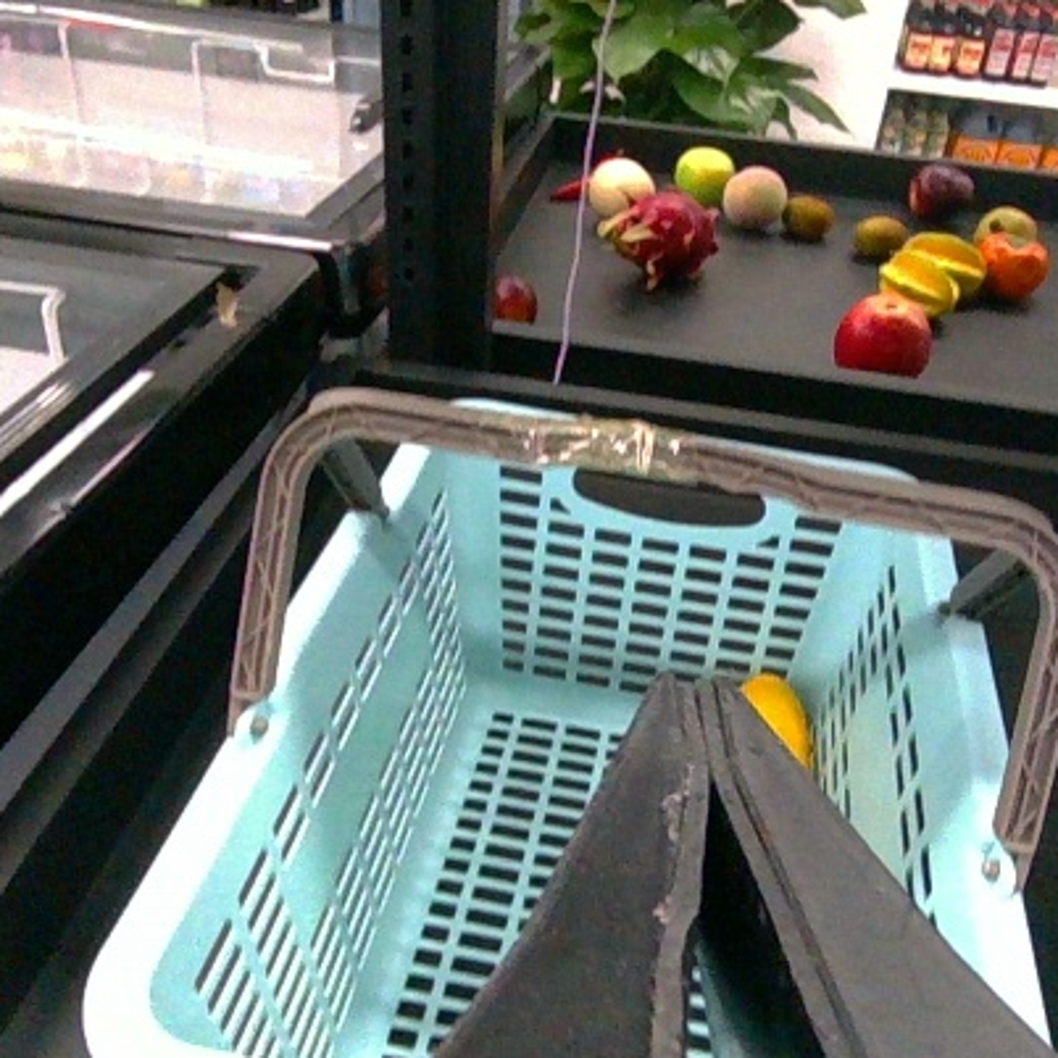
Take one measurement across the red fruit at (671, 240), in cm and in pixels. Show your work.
Real size ≈ 11.2 cm
Endpoints: (637, 200), (698, 272)
Size in pixels = √((698 − 637)² + (272 − 200)²) = 94 px
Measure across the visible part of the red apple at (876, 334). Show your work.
Real size ≈ 9.6 cm
Endpoints: (835, 334), (930, 334)
Size in pixels = 930 − 835 = 95 px
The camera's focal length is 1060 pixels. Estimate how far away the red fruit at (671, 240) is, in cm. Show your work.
Distance = focal length × real size / size in pixels = 1060 × 11.2 / 94 = 126.3 cm
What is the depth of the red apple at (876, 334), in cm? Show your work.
Distance = focal length × real size / size in pixels = 1060 × 9.6 / 95 = 107.1 cm
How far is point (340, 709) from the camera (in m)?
0.463
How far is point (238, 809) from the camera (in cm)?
37.4
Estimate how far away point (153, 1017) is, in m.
0.315
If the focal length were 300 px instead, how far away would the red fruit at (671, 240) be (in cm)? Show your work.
Distance = focal length × real size / size in pixels = 300 × 11.2 / 94 = 35.7 cm
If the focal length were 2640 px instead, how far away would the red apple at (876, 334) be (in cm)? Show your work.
Distance = focal length × real size / size in pixels = 2640 × 9.6 / 95 = 266.8 cm
